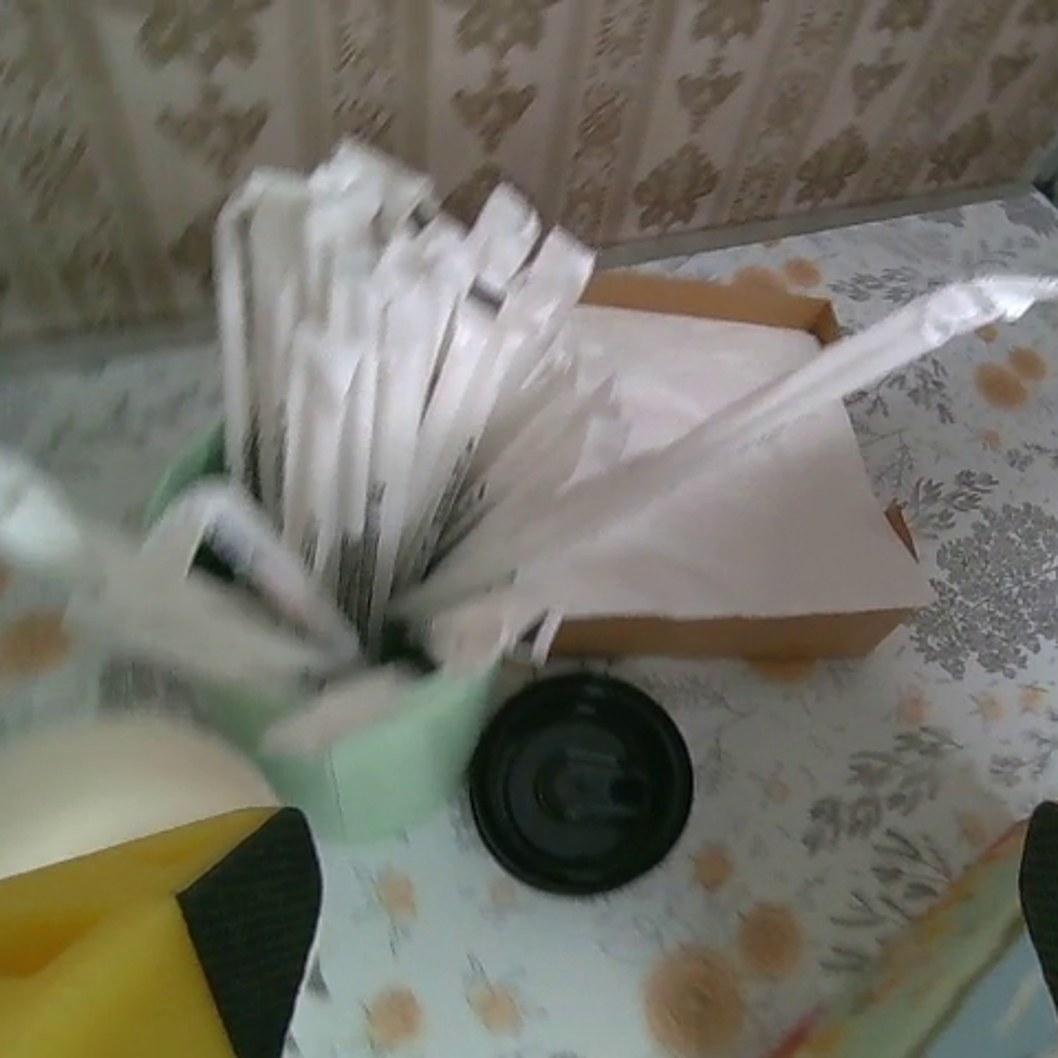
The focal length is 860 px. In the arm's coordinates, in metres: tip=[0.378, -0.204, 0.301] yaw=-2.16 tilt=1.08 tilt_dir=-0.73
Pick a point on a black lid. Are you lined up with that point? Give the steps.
Black lid: at (580, 770)
Going straight down, the gripper lands at: (479, 1046)
Error right in the image ≈ 0.029 m
Error up in the image ≈ 0.100 m
Image right, in the arm's axes = (cos(yaw), sin(yaw)) = (cos(-2.16), sin(-2.16)) = (-0.556, -0.831)
Image up, in the arm's axes = (-sin(yaw), cos(yaw)) = (0.831, -0.556)
Move = error right · image right + error up · image up = 0.029 · (-0.556, -0.831) + 0.100 · (0.831, -0.556) = (0.067, -0.080) m
Target = tip + move = (0.378, -0.204) + (0.067, -0.080) = (0.445, -0.284) m
Distance to move = √(0.067² + (-0.080)²) = 0.104 m
Lined up (within 0.02 m)? 0.104 ≥ 0.02, so no
